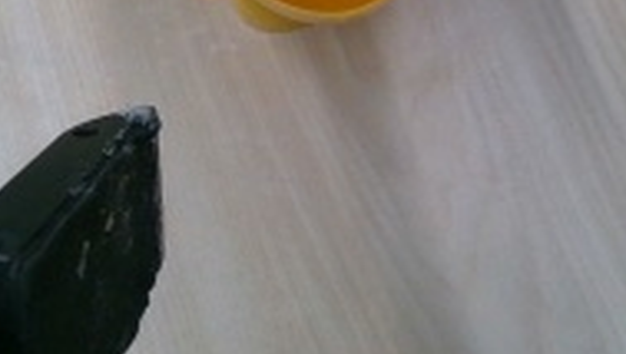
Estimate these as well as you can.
[request] Give the depth of point column 349, row 292 relative to the camera. [centimetres]
[reply] 21.0 centimetres
[request] closest to cam between point column 428, row 249 and point column 130, row 263?
[reply] Point column 130, row 263
[request] Give me the range from the camera to point column 163, row 325. [centimetres]
[reply] 20.8 centimetres
[request] What's the camera's distance to point column 544, row 196? [centimetres]
[reply] 21.5 centimetres
[request] Tell me the distance between the camera and point column 538, row 77. [centimetres]
[reply] 22.0 centimetres
